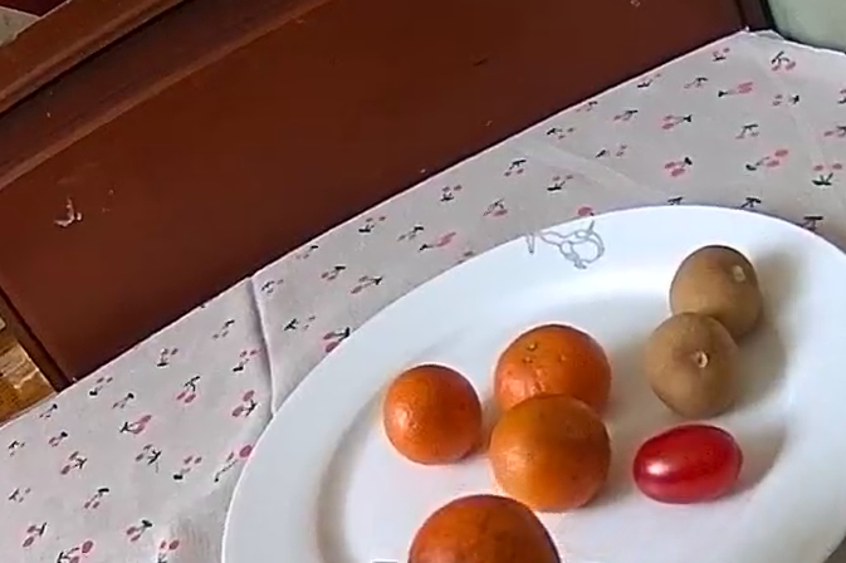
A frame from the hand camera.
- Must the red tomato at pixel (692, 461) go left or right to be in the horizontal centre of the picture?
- Left.
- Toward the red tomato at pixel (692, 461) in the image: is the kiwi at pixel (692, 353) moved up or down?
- Down.
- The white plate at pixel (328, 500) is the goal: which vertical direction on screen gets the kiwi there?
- Down.
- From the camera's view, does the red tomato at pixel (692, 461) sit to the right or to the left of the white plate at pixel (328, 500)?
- Right.
